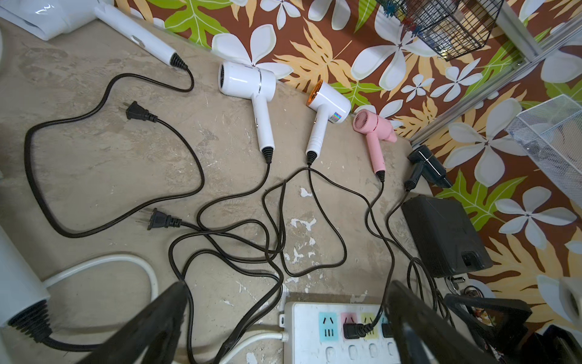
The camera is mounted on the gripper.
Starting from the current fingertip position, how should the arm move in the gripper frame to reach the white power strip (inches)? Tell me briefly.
About 1.3 inches right, 8.7 inches down and 4.5 inches forward.

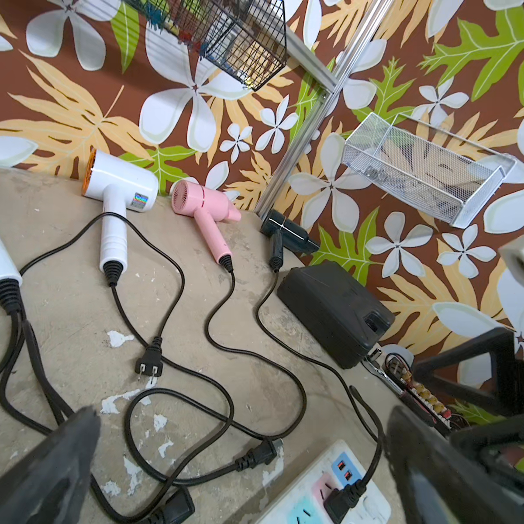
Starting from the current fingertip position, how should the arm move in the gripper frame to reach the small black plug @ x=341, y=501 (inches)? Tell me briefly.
About 3.5 inches right, 9.0 inches down and 3.4 inches forward.

